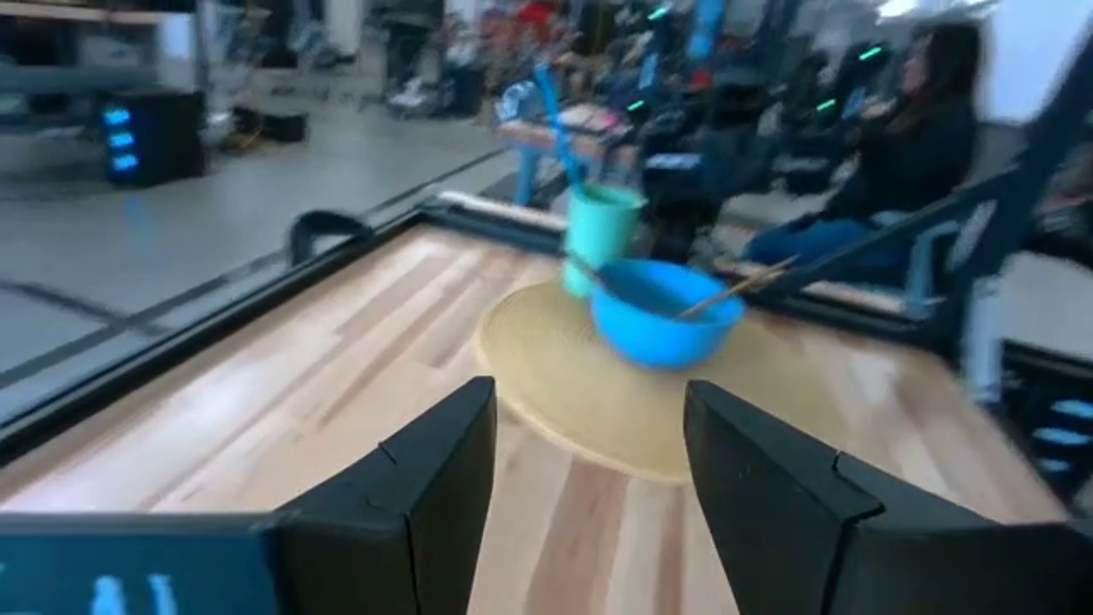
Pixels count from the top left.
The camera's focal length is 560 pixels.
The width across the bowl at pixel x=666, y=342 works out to 14.2 centimeters.
